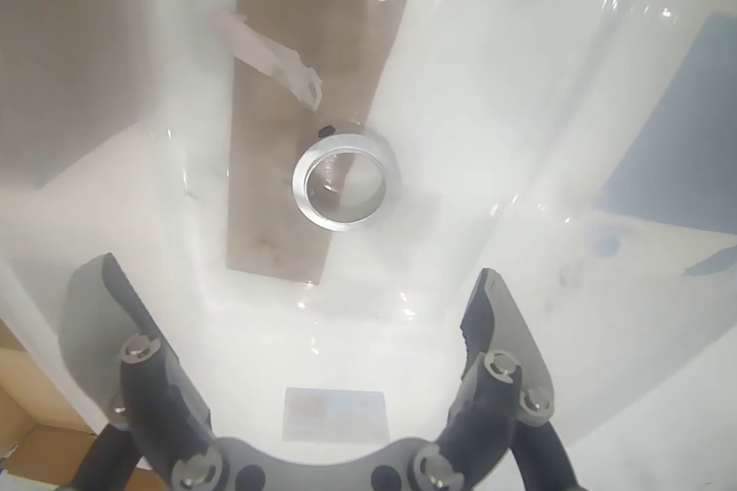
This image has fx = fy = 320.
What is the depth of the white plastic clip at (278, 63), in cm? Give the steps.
Real size ≈ 5.4 cm
Edges: (213, 18), (321, 93)
Size in the image = sqrt((321 - 213)^2 + (93 - 18)^2) = 131 px
Depth = focal length * real size / size in the image = 320 * 5.4 / 131 = 13.2 cm
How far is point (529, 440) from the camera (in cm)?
7.6
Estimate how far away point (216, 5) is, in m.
0.127
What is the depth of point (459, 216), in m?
0.181
